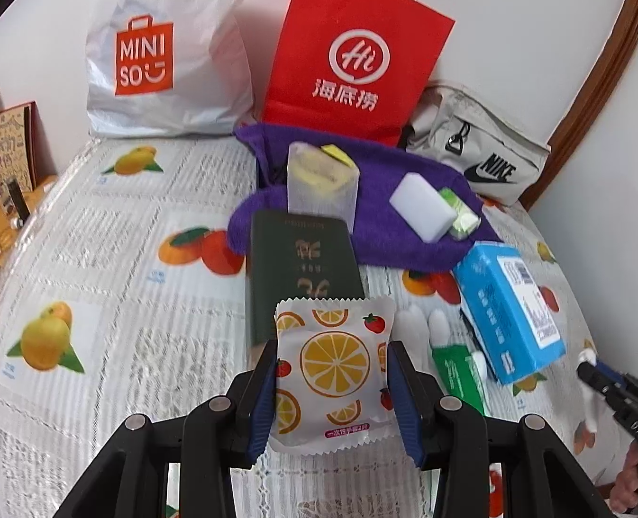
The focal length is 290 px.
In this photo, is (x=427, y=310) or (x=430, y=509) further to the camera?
(x=427, y=310)

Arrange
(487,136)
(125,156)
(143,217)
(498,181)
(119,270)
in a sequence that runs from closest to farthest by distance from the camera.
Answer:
(119,270) < (143,217) < (125,156) < (487,136) < (498,181)

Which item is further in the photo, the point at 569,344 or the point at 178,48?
the point at 569,344

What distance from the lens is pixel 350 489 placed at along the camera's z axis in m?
0.158

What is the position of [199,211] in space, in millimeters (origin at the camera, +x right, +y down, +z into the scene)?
(-123, -49, 281)

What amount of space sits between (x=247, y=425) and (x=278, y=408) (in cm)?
3.5

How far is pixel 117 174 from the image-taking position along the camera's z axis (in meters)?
0.283

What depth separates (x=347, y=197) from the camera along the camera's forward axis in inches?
12.54

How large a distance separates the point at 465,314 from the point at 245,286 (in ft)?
0.777

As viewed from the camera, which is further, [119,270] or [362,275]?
[362,275]

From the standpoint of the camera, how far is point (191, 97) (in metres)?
0.297

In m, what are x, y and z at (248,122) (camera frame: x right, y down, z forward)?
(-0.110, -0.210, 0.405)

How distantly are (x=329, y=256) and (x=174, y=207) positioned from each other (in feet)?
0.592

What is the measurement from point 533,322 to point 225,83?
0.456m

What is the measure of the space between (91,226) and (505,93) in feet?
2.535

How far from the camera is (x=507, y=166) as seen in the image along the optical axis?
45.9 cm

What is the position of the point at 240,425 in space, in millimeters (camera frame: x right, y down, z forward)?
(-22, 46, 69)

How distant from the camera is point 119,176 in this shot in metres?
0.282

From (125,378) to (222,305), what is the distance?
99 mm

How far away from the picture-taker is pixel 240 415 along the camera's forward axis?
7.0 cm

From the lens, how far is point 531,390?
0.822 feet

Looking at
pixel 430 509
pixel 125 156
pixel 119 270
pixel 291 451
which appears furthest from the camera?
pixel 125 156

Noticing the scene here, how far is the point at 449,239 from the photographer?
36.4cm
